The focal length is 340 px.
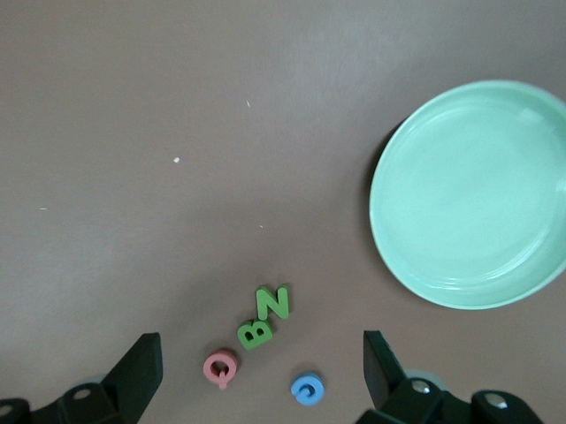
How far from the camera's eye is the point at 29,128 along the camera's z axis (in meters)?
0.304

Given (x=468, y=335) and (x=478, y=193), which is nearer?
(x=478, y=193)

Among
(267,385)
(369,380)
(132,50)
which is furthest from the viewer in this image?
(267,385)

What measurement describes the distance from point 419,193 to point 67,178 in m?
0.323

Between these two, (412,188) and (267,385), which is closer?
(412,188)

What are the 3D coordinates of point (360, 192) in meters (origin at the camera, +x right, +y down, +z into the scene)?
(0.070, -0.020, 0.316)

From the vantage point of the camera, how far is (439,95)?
10.93 inches

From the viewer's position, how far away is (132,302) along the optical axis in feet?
1.087

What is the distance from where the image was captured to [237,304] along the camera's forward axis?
333 mm

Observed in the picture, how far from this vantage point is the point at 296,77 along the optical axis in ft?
0.983

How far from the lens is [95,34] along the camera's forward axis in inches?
11.48

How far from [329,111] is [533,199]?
8.12 inches

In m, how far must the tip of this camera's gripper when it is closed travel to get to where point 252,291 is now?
0.170

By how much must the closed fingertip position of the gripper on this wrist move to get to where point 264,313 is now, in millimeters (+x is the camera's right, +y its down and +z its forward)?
(-8, 36, 164)

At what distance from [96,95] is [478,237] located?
1.219 feet

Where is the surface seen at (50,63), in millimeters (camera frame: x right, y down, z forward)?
(-204, -131, 295)

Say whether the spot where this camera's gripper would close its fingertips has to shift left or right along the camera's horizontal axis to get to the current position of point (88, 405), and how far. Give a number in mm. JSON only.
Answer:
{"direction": "left", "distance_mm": 46}

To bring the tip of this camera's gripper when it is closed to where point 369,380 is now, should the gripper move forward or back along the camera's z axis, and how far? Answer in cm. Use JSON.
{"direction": "back", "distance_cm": 2.6}

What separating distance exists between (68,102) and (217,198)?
15.6 cm

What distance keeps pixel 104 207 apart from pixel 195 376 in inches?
7.51

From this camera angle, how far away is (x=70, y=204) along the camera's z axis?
1.035ft

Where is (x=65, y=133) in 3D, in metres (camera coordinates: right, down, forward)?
(-0.197, -0.072, 0.305)

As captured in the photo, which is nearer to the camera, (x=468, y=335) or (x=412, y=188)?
(x=412, y=188)

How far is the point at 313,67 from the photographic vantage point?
0.980 feet

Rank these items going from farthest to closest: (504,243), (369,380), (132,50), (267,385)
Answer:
1. (267,385)
2. (504,243)
3. (132,50)
4. (369,380)

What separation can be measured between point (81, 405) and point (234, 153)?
23.9 centimetres

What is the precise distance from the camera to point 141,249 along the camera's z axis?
0.323m
